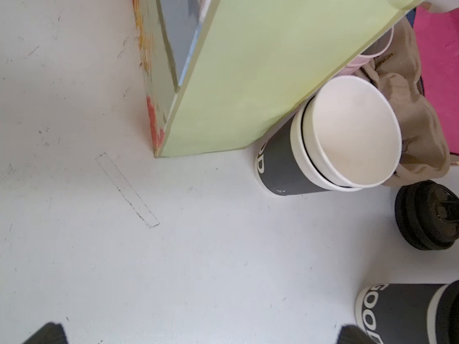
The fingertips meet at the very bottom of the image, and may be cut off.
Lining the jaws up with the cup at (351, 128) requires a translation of 124 mm to the right and 21 mm up.
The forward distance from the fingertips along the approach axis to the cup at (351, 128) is 163 mm.
